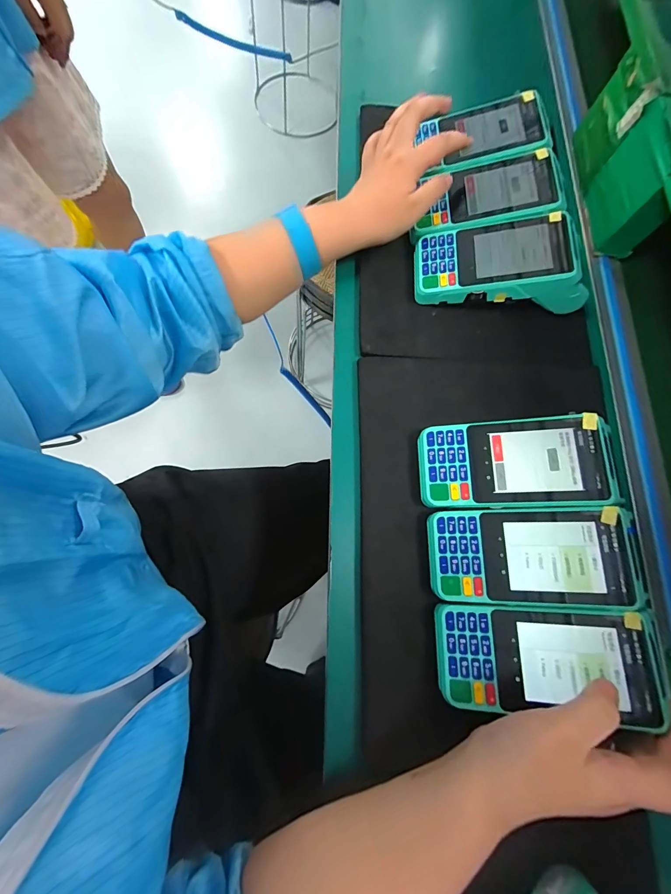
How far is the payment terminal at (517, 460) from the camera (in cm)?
30.2
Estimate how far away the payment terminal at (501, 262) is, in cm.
35.3
